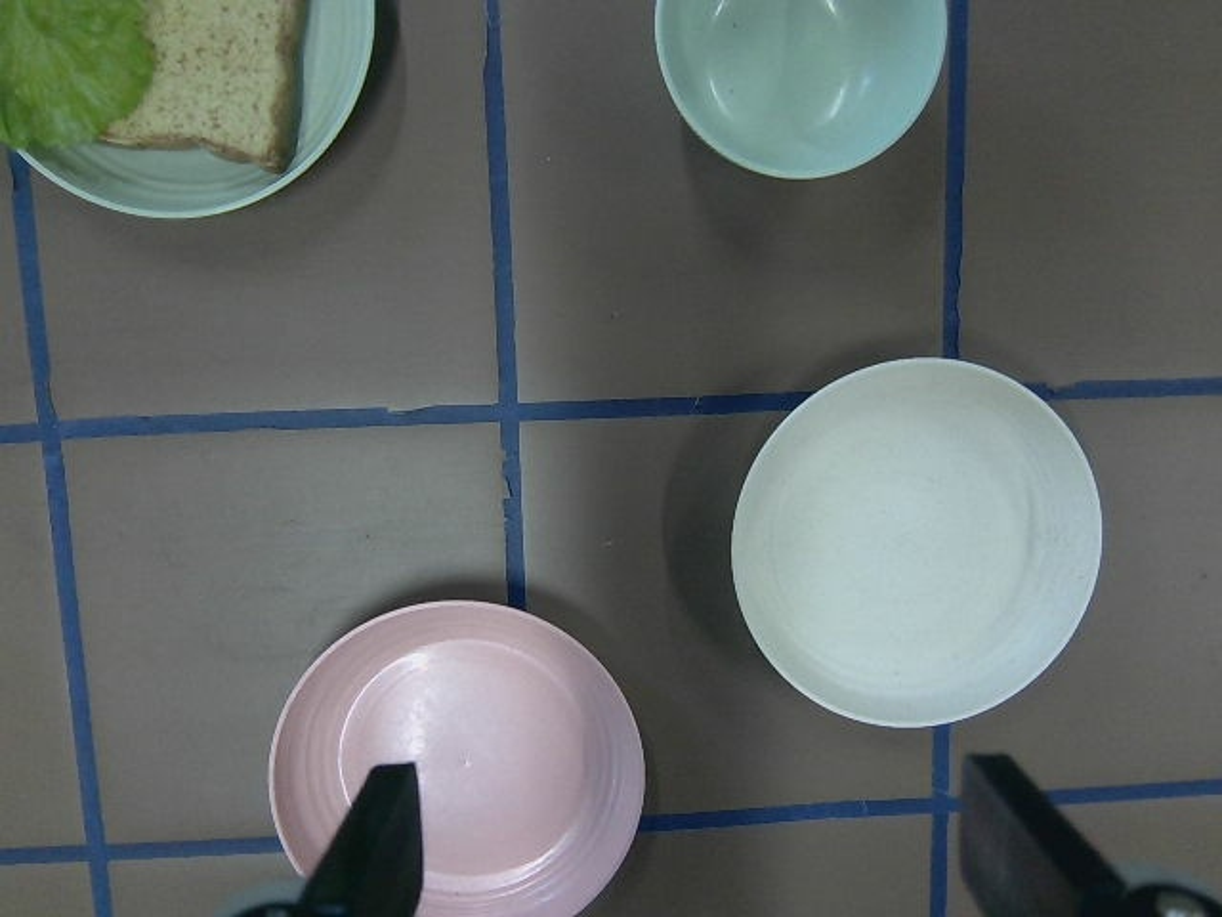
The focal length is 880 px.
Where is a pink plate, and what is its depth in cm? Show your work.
Location: (516, 726)
Endpoints: (272, 759), (642, 759)
Span in the image = 642 - 272 = 370 px
Real span ≈ 20.6 cm
Depth = focal length × real span / span in the image = 880 × 20.6 / 370 = 49.0 cm
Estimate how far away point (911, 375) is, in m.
0.467
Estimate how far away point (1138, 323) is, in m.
0.494
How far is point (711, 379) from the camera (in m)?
0.486
